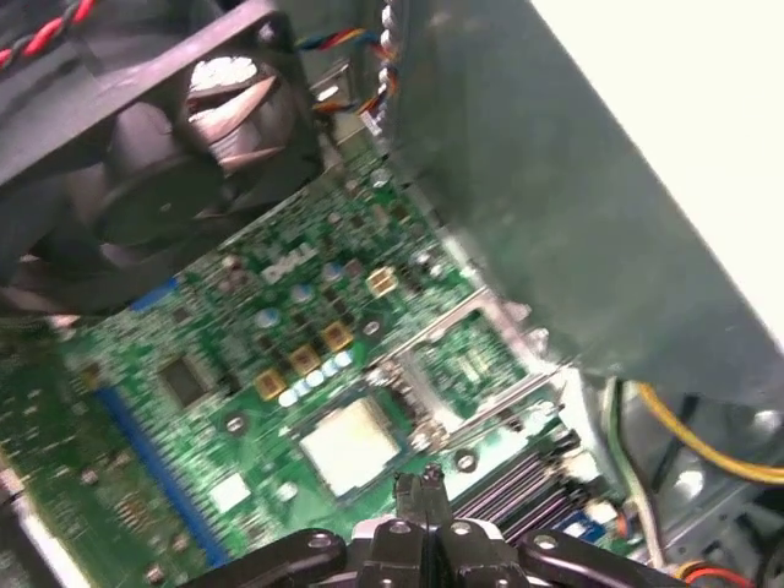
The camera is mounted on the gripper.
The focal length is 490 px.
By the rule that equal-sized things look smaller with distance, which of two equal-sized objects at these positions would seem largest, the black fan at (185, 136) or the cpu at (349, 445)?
the black fan
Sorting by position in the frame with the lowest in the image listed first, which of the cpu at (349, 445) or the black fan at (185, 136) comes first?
the cpu
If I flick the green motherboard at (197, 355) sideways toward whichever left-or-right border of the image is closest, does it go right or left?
left
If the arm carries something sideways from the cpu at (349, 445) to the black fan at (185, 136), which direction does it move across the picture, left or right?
left
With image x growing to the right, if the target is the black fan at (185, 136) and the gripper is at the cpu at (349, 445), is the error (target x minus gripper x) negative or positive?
negative
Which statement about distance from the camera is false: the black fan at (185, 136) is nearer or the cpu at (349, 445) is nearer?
the cpu is nearer
